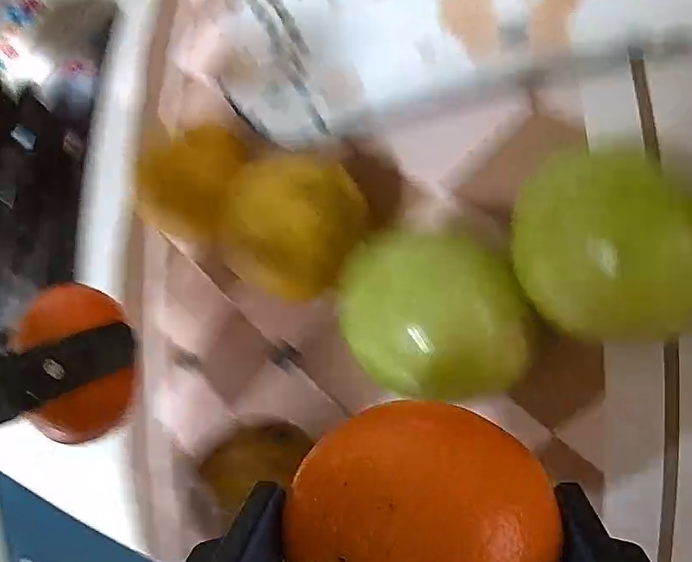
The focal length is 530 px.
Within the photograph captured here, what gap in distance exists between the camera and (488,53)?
19.1cm

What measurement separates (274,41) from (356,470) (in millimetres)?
238

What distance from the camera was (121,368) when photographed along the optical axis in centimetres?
18.0

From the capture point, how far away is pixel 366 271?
170 mm

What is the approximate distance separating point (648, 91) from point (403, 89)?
0.325 feet

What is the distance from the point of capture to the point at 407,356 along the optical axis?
157 mm

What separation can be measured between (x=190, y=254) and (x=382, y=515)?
0.847 ft

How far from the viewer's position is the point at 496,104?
0.645ft

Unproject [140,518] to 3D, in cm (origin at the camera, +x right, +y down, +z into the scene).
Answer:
(-15.8, 16.8, 34.5)

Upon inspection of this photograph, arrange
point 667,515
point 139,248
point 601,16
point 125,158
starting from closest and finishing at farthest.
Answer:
1. point 667,515
2. point 601,16
3. point 139,248
4. point 125,158

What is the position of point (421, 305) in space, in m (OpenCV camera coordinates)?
(0.022, 0.007, 0.154)

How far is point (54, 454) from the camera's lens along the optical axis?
47.2cm

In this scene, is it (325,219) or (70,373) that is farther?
(325,219)

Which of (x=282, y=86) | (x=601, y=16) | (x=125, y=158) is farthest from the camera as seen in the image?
(x=125, y=158)

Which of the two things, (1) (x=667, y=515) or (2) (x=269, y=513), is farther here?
(1) (x=667, y=515)

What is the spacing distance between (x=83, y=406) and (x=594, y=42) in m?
0.224

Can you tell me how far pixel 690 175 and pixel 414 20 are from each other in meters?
0.136

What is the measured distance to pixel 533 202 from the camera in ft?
0.462

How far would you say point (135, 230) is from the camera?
371 mm

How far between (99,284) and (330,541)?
1.238 ft

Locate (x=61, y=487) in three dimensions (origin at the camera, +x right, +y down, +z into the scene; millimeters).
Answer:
(-299, 197, 461)

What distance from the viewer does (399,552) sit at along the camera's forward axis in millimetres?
84

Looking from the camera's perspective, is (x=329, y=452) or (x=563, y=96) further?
(x=563, y=96)
